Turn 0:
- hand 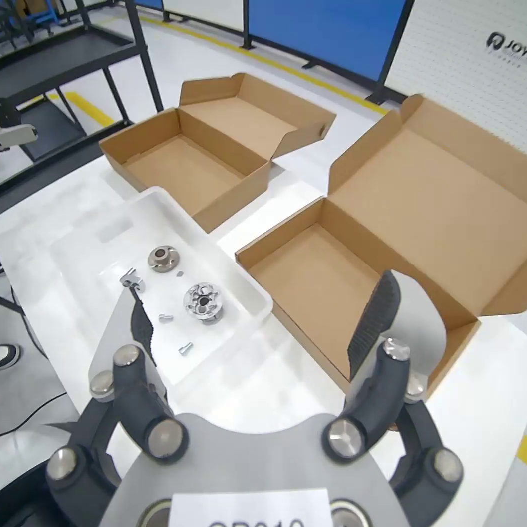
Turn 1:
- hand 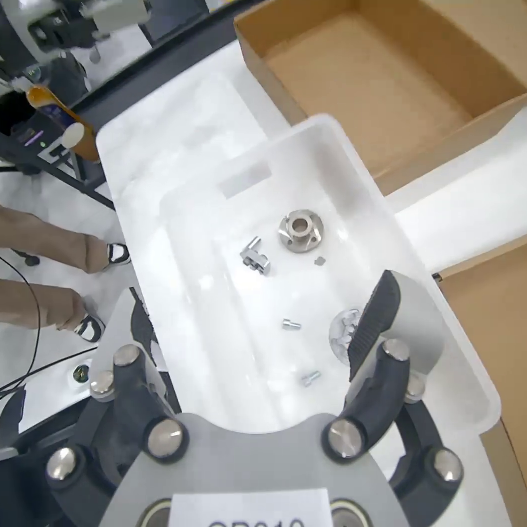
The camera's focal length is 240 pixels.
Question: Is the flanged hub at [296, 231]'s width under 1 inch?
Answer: No.

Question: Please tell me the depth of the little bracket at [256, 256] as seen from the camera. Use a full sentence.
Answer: From the viewpoint of this photo, the little bracket at [256, 256] is 12.2 inches away.

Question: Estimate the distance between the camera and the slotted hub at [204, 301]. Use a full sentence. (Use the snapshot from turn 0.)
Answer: Looking through the camera, the slotted hub at [204, 301] is about 14.3 inches away.

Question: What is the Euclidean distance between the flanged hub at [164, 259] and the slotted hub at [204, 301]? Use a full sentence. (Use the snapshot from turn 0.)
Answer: Measured point to point, the flanged hub at [164, 259] and the slotted hub at [204, 301] are 4.8 inches apart.

